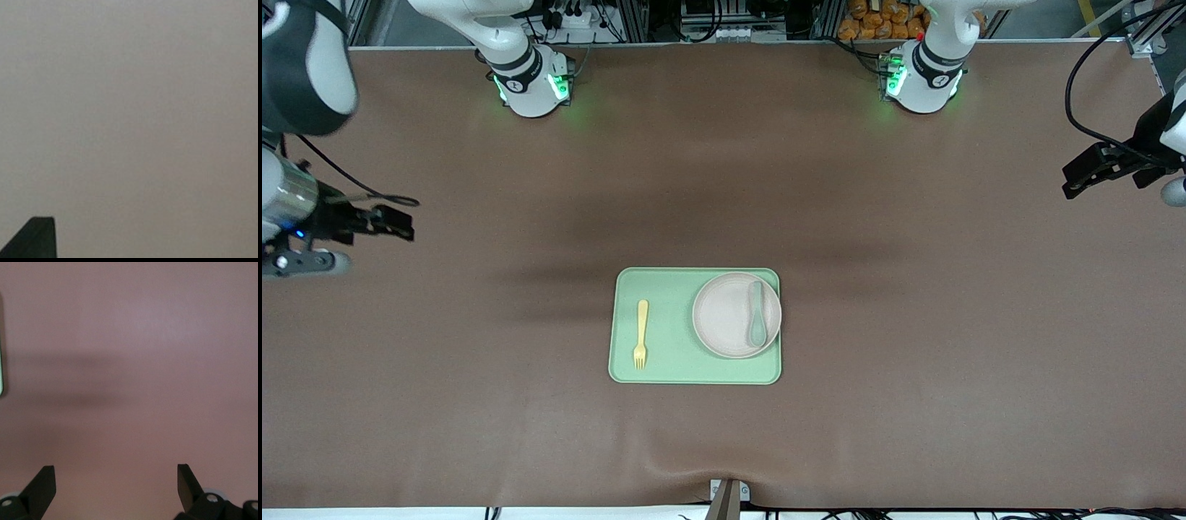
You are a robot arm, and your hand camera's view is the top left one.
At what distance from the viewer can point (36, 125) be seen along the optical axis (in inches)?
27.55

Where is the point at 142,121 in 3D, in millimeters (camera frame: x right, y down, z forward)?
(21, -11, 656)

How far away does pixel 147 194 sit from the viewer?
0.68 meters

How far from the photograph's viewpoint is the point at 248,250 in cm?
65.9

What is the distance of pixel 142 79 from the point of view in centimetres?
64.1

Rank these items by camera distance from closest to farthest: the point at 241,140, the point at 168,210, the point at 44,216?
1. the point at 241,140
2. the point at 168,210
3. the point at 44,216

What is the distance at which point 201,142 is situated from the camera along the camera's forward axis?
25.20 inches

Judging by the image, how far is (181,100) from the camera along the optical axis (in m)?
0.63

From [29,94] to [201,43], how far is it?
0.25m

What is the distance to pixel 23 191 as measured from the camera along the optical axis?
2.397 ft

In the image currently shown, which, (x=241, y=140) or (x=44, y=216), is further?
(x=44, y=216)

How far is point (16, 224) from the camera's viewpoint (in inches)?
29.40

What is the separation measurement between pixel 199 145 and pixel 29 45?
0.27 meters

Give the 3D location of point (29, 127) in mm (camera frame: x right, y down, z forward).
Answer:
(-134, -5, 703)

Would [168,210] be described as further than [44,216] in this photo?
No

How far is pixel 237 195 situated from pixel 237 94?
0.460 feet

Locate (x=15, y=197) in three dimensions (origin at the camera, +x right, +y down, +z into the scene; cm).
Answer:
(-15.7, 9.5, 73.7)

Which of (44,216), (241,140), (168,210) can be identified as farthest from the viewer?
(44,216)

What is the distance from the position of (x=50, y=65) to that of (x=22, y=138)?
0.372ft

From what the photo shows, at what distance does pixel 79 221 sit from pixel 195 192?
0.568ft

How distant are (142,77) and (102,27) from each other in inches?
3.36

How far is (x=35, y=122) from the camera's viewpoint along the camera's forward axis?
2.294 ft
